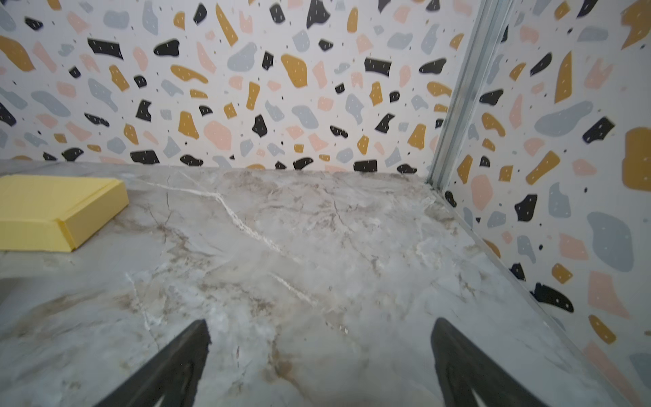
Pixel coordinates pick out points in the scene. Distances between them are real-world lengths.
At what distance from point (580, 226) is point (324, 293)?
12.70 inches

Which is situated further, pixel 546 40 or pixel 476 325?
pixel 546 40

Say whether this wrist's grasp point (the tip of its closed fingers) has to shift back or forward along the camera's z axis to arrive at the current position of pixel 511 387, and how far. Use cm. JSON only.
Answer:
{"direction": "back", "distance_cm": 3.3}

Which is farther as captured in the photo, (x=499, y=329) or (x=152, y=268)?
(x=152, y=268)

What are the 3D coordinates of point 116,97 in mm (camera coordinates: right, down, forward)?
(-402, -191, 453)

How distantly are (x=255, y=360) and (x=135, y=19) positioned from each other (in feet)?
1.767

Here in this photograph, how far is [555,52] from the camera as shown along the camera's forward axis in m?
0.318

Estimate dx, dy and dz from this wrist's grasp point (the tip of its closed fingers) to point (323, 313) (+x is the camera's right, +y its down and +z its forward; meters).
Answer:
(0.005, 0.057, 0.139)

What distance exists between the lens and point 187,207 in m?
0.367

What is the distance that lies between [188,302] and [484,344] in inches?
11.52

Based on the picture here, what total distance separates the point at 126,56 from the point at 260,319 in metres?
0.507

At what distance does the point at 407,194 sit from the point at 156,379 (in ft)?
1.452

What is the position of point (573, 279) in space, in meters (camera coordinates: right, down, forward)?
(0.314, 0.092, 0.284)

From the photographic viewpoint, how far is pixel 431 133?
51.0cm

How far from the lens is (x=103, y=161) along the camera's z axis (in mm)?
511

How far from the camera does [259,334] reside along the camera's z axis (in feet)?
0.697

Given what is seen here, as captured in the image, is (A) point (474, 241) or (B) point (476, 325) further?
(A) point (474, 241)

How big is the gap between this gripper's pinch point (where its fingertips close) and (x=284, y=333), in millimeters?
141

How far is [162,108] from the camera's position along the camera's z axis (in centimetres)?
46.6

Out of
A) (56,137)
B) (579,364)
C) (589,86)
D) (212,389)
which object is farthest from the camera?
(56,137)

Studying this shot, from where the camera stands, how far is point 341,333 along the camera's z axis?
8.54 inches

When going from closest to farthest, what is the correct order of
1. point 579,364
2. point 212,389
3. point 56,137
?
point 212,389, point 579,364, point 56,137

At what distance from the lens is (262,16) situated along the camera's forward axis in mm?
404

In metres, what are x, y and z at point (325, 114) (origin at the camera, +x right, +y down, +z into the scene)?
(0.011, -0.169, 0.484)

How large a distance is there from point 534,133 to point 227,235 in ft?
1.545

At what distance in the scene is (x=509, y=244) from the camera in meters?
0.370

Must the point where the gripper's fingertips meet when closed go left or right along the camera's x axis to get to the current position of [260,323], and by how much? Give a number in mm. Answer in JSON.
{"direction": "left", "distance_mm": 56}
